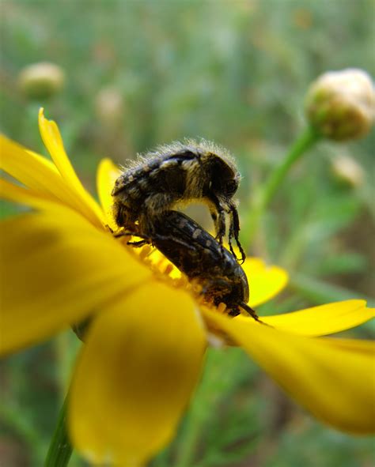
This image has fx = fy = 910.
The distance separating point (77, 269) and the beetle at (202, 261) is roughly 2 centimeters.
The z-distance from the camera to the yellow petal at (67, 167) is 8 centimeters.
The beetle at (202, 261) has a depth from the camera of 7 centimeters.
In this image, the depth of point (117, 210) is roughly 8 centimeters.
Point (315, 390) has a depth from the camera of 6 centimeters.
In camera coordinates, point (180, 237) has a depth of 7 centimeters.
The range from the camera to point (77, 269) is 6 centimeters.
